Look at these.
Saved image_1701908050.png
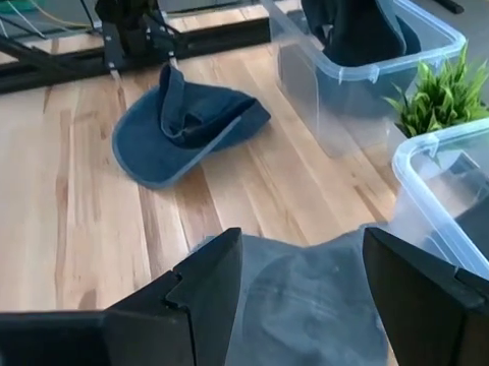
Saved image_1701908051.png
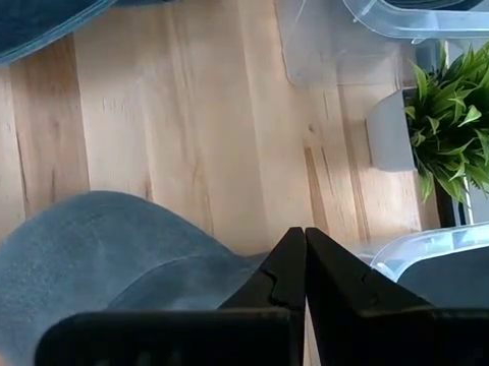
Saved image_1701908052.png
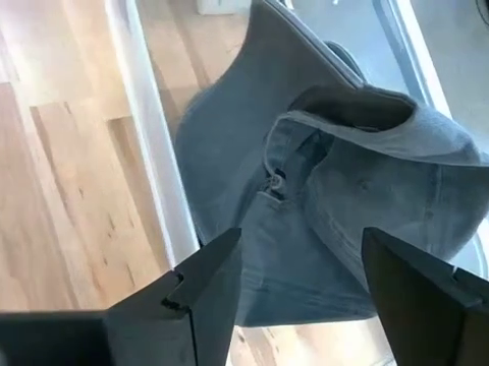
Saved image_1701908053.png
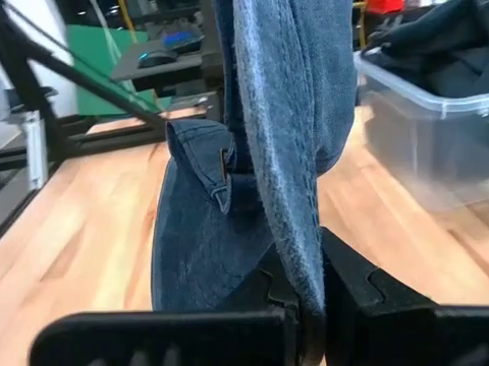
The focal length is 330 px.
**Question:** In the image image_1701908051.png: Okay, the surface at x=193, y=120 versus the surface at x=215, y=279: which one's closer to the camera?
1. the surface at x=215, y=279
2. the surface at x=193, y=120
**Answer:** 1

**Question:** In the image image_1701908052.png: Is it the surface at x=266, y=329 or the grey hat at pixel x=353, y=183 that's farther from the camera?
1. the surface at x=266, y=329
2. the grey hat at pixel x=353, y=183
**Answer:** 1

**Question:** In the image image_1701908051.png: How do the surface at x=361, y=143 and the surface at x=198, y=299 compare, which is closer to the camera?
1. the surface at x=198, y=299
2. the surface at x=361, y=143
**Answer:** 1

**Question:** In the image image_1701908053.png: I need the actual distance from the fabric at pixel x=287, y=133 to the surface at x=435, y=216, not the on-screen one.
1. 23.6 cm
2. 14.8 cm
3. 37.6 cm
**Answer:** 3

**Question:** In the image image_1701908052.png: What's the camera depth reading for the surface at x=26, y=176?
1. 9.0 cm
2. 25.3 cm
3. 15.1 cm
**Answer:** 2

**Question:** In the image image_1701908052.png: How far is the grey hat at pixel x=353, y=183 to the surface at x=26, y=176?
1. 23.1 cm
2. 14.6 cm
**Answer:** 1

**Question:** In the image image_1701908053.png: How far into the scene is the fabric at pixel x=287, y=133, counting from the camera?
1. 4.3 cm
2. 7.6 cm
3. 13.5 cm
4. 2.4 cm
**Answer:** 2

